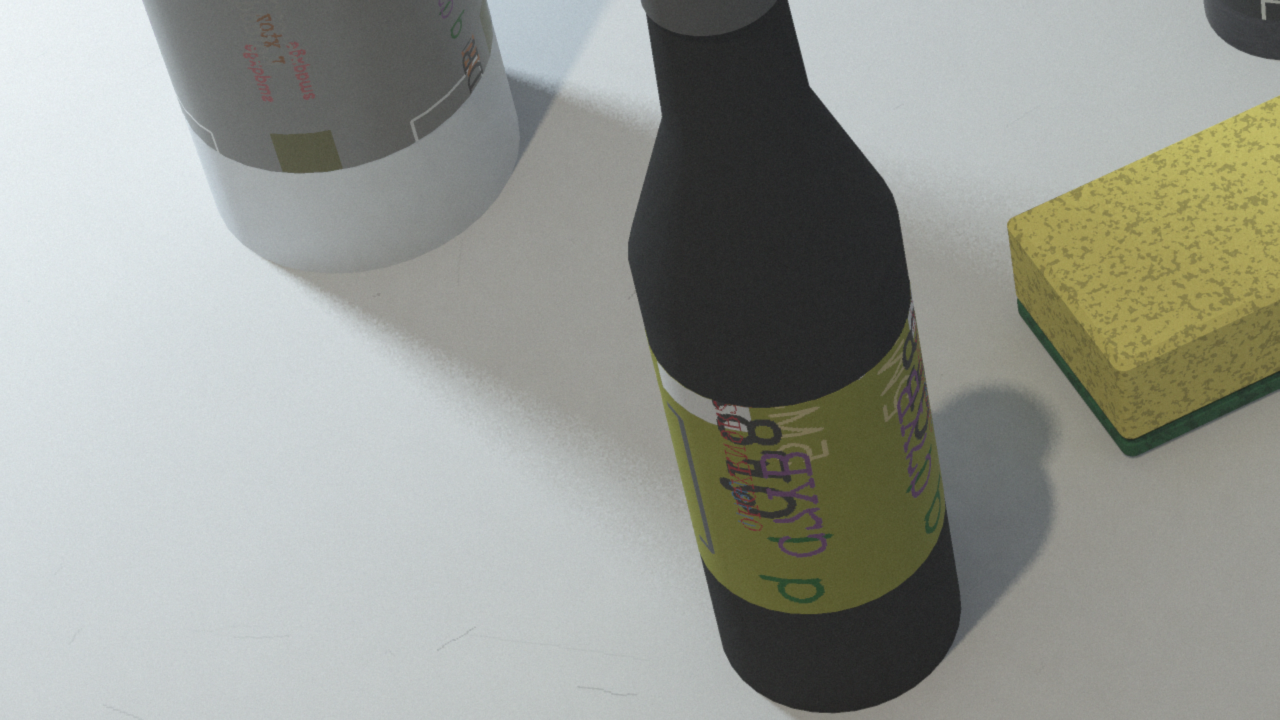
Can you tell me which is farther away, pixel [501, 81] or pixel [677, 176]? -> Pixel [501, 81].
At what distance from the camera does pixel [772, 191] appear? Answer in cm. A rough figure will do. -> 79 cm.
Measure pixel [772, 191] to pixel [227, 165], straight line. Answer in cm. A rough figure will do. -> 26 cm.
